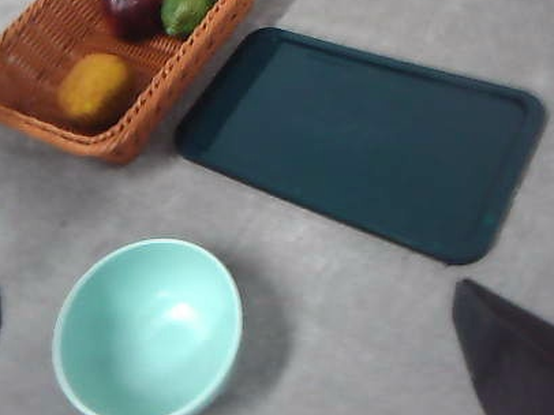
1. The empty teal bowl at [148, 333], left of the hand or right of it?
left
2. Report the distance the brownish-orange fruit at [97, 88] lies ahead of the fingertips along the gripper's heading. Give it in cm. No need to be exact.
38cm
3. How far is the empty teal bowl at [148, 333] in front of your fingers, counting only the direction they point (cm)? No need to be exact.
25cm
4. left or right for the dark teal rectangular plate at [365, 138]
right
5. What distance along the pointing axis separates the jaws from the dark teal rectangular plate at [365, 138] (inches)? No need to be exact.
14in
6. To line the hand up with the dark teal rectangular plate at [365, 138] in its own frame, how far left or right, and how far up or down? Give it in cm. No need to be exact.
right: 11cm / down: 10cm
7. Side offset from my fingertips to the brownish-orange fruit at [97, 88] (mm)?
left: 106mm
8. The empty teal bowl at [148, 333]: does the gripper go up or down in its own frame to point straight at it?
down
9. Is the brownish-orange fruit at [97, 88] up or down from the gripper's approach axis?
down
